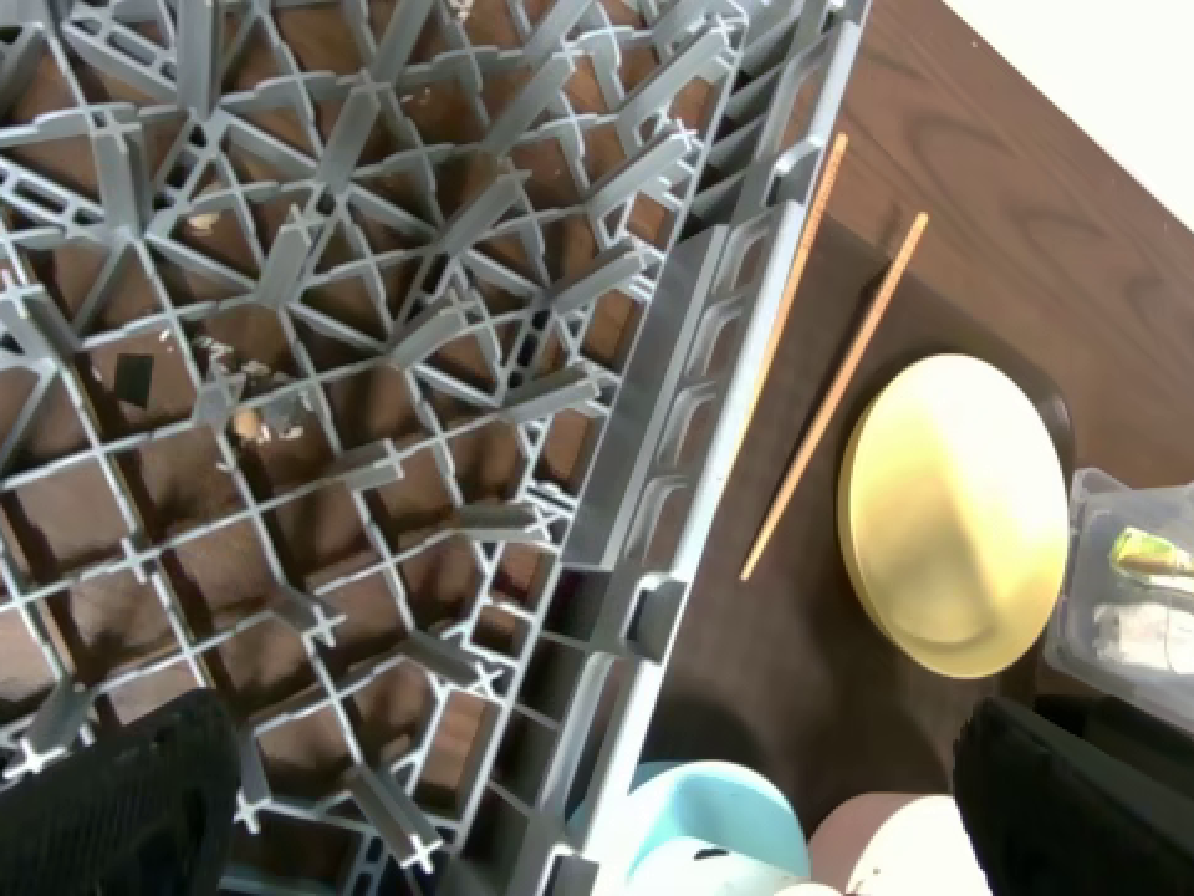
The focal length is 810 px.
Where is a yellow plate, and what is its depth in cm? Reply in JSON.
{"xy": [951, 489], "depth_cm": 48.5}
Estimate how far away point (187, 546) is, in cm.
29.5
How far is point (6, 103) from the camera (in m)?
0.278
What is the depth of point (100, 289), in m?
0.283
